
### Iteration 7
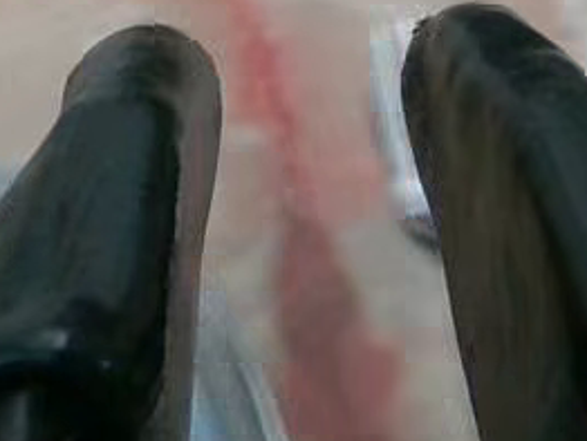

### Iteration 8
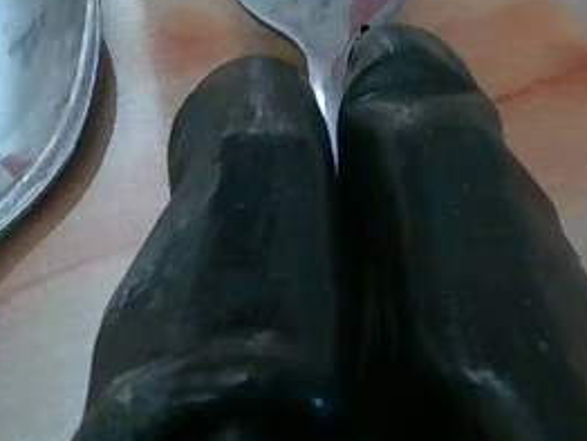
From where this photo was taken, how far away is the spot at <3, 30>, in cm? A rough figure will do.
11 centimetres

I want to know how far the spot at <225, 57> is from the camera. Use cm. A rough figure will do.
12 centimetres

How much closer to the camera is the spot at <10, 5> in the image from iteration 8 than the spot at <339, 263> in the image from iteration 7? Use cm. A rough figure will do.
7 centimetres

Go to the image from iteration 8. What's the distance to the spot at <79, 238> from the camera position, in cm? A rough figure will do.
11 centimetres

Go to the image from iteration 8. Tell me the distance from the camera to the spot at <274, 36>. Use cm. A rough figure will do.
12 centimetres

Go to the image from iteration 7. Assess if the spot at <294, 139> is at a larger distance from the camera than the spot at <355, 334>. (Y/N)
Y

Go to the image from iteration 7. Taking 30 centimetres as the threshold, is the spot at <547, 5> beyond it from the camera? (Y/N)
N

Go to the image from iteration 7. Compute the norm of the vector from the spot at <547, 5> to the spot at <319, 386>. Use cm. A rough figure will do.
12 centimetres

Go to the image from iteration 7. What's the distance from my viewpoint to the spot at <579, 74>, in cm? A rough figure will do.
8 centimetres

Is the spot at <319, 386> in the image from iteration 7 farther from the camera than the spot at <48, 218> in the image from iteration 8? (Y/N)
Y

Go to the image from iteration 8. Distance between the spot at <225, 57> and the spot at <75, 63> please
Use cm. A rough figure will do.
2 centimetres

